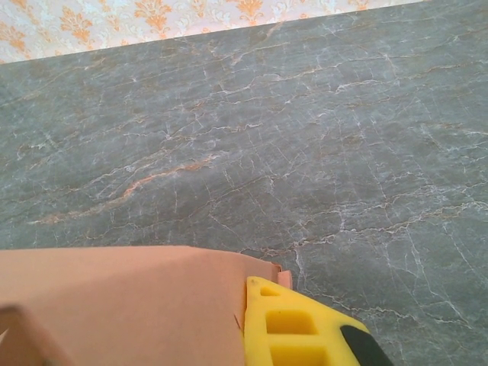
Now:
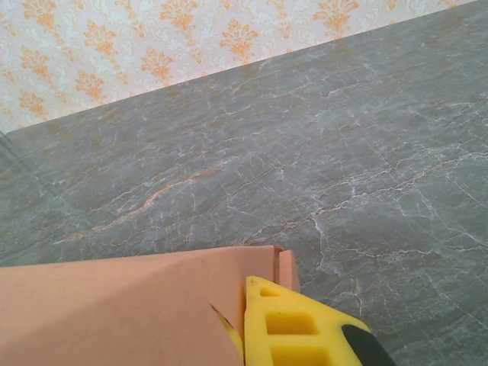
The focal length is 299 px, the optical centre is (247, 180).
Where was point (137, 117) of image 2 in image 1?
[127, 76]
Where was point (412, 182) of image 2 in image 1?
[406, 226]
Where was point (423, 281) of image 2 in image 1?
[393, 349]
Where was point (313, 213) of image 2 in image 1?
[296, 243]
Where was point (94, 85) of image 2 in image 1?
[81, 26]
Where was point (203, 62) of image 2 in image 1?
[205, 16]
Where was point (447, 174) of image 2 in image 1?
[444, 223]
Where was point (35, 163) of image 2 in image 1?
[14, 115]
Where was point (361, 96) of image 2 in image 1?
[373, 99]
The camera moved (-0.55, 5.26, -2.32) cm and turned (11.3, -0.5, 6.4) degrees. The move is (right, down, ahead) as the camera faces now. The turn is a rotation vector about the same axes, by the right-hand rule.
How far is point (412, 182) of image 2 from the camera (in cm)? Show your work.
Same point in image 1: (406, 226)
Lens distortion: small
Without the rotation = (406, 226) rotated by (-11.3, 0.5, -6.4) degrees = (425, 270)
Shift in y = 270 − 182 = 88 px
Pixels from centre = 270 − 180 = 90 px
Depth = (focal length × move down − pixels from centre × move ahead) ÷ shift = (299 × 5.26 − 90 × (-2.32)) ÷ 88 = (1572.74 − (-208.8)) ÷ 88 = 1781.54 ÷ 88 = 20.2 cm
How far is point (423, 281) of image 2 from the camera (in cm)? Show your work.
Same point in image 1: (393, 349)
Lens distortion: small
Without the rotation = (393, 349) rotated by (-11.3, 0.5, -6.4) degrees = (442, 417)
Shift in y = 417 − 281 = 136 px
Pixels from centre = 417 − 180 = 237 px
Depth = (focal length × move down − pixels from centre × move ahead) ÷ shift = (299 × 5.26 − 237 × (-2.32)) ÷ 136 = (1572.74 − (-549.84)) ÷ 136 = 2122.58 ÷ 136 = 15.6 cm
